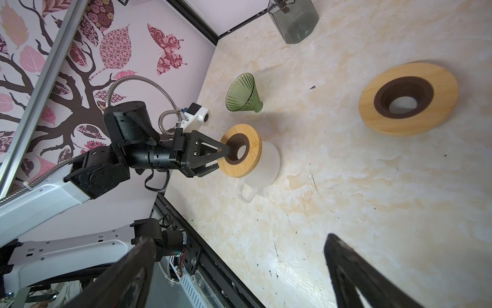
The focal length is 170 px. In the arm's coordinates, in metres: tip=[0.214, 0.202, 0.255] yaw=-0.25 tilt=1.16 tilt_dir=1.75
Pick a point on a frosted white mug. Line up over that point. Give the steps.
Frosted white mug: at (267, 165)
Where the gripper would land: (354, 247)
Gap right in the picture ≈ -0.098 m
Gap up in the picture ≈ 0.135 m
Picture right, in the arm's axes = (cos(yaw), sin(yaw)) = (cos(-0.25), sin(-0.25)) = (0.969, -0.247)
Picture up, in the arm's axes = (-sin(yaw), cos(yaw)) = (0.247, 0.969)
Move = gap right × picture right + gap up × picture up = -0.098 × (0.969, -0.247) + 0.135 × (0.247, 0.969) = (-0.062, 0.155) m
Target = tip + move = (0.214, 0.202) + (-0.062, 0.155) = (0.152, 0.357) m
Length of the move = √((-0.062)² + 0.155²) = 0.167 m
Already lined up (within 0.02 m)? 0.167 ≥ 0.02, so no
